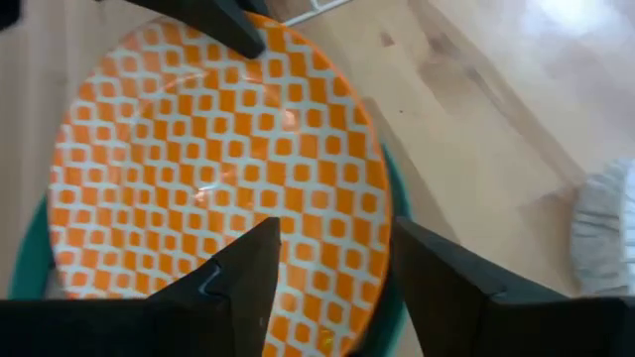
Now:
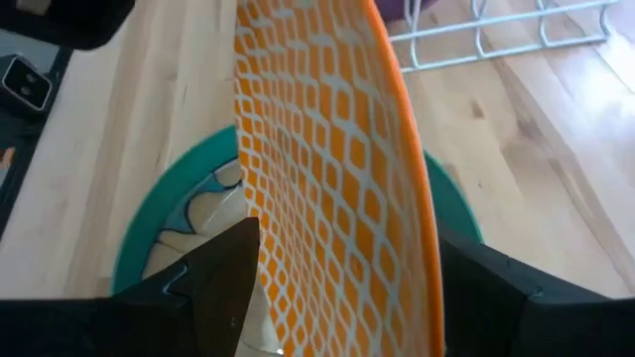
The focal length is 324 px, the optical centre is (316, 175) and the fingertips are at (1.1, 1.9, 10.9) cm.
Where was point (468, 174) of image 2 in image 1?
[388, 103]
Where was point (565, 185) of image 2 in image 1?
[484, 90]
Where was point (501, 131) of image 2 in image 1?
[414, 53]
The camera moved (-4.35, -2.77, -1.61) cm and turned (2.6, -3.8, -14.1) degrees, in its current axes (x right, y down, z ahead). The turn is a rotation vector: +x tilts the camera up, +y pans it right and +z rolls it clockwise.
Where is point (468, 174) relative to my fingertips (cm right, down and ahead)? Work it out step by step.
In image 1: (388, 103)
Lens distortion: small
Without the rotation = (388, 103) rotated by (-2.6, 3.8, 14.1) degrees = (424, 139)
Disparity in x = 424 - 468 = -44 px
Pixels from centre = 424 - 316 = 108 px
Depth = (focal length * move right - pixels from centre * move ahead) / disparity = (324 * (-4.35) - 108 * (-1.61)) / (-44) = (-1409.4 - (-173.88)) / (-44) = -1235.52 / (-44) = 28.1 cm
Right of the camera: about 13.4 cm
Down from the camera: about -0.1 cm
Offset = (right, down, depth) - fingertips = (13.4, -0.1, 28.1) - (1.1, 1.9, 10.9) = (12.3, -2.0, 17.2) cm
If I closed now, would that point be between the fingertips? no
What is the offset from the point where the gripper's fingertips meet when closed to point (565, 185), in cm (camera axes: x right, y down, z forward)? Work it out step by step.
In image 1: (484, 90)
Lens distortion: small
Without the rotation = (484, 90) rotated by (-2.6, 3.8, 14.1) degrees = (525, 150)
Disparity in x = 525 - 565 = -40 px
Pixels from centre = 525 - 316 = 209 px
Depth = (focal length * move right - pixels from centre * move ahead) / disparity = (324 * (-4.35) - 209 * (-1.61)) / (-40) = (-1409.4 - (-336.49)) / (-40) = -1072.91 / (-40) = 26.8 cm
Right of the camera: about 20.9 cm
Down from the camera: about 0.9 cm
Offset = (right, down, depth) - fingertips = (20.9, 0.9, 26.8) - (1.1, 1.9, 10.9) = (19.8, -1.0, 15.9) cm
If I closed now, would that point be between the fingertips? no
